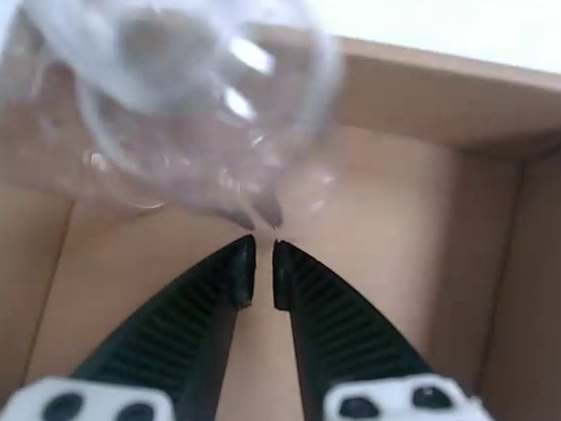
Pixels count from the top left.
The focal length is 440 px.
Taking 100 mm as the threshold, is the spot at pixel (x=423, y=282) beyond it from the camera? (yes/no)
Yes.

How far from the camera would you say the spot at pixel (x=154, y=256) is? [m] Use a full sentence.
The z-distance from the camera to the spot at pixel (x=154, y=256) is 0.180 m.

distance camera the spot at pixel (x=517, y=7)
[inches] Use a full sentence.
The z-distance from the camera to the spot at pixel (x=517, y=7) is 7.0 in.

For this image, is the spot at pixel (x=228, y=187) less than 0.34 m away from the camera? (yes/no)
Yes.

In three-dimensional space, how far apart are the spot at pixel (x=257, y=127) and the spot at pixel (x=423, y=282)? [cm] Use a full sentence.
The Euclidean distance from the spot at pixel (x=257, y=127) to the spot at pixel (x=423, y=282) measures 8.8 cm.

